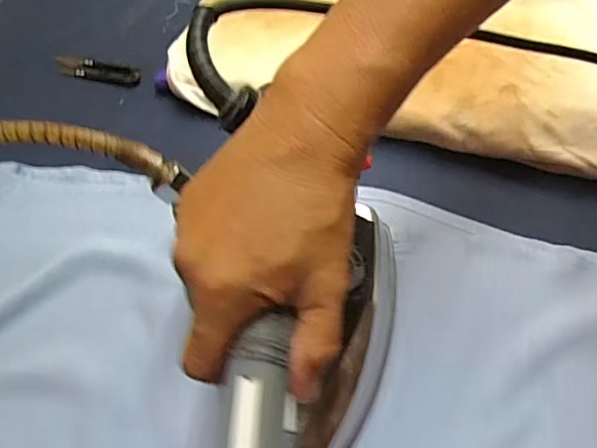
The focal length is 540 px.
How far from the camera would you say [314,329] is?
0.712 feet

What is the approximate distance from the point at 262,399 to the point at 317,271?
5.4 centimetres

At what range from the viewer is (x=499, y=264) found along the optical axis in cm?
36.6

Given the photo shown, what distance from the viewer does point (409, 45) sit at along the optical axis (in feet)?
0.702

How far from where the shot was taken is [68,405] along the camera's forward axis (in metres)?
0.333

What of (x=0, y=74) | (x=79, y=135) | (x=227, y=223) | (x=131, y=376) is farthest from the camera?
(x=0, y=74)

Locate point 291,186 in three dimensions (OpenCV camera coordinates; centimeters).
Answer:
(-0.3, -1.4, 21.3)

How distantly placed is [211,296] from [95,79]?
0.377 m

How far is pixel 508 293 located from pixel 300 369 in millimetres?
192

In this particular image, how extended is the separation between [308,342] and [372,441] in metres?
0.122

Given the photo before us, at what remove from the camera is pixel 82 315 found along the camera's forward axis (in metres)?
0.368

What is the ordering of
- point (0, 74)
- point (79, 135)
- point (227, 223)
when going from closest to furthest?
1. point (227, 223)
2. point (79, 135)
3. point (0, 74)

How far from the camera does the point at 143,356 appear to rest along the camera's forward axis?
1.132 feet

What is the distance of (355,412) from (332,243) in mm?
141

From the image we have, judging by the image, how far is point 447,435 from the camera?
1.004ft

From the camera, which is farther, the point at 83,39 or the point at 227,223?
the point at 83,39

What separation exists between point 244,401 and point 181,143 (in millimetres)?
296

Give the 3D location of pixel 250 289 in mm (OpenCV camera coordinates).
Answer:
(-18, 25, 208)

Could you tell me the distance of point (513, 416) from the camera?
0.307m

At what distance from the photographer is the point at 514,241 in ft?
1.229

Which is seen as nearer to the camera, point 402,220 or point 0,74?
point 402,220

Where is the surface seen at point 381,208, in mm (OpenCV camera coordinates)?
(61, -11, 397)
